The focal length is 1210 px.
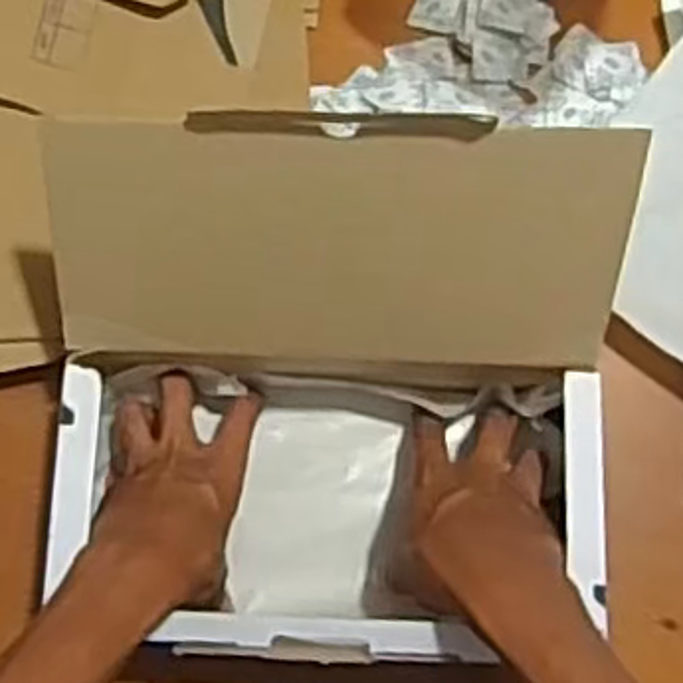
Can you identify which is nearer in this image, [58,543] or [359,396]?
[58,543]

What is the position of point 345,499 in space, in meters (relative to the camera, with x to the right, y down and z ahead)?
(0.002, 0.094, 0.737)

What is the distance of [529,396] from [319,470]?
13.6 centimetres

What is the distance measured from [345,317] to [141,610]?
17.8cm

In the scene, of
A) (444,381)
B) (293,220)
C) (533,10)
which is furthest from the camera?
(533,10)

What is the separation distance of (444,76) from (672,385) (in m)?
0.232

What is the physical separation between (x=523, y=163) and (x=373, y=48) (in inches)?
9.75

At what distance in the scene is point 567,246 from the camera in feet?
1.917

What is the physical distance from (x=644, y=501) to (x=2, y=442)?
0.378m

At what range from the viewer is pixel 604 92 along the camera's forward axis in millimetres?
765

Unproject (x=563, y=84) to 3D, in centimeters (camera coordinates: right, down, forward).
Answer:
(13.9, -16.3, 76.8)

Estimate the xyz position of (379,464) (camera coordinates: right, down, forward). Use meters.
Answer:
(0.022, 0.073, 0.743)

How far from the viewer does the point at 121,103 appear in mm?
720

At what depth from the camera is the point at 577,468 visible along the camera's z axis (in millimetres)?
628

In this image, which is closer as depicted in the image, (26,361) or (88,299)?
(88,299)

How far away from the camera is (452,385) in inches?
27.33

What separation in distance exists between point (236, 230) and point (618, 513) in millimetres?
295

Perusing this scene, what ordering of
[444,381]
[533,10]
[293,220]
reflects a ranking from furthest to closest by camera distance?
[533,10], [444,381], [293,220]

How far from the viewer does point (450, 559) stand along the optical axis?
0.580 meters

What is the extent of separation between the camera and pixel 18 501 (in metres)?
0.719

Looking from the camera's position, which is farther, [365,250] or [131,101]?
[131,101]

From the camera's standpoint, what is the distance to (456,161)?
21.90 inches

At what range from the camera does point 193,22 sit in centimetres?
72.9
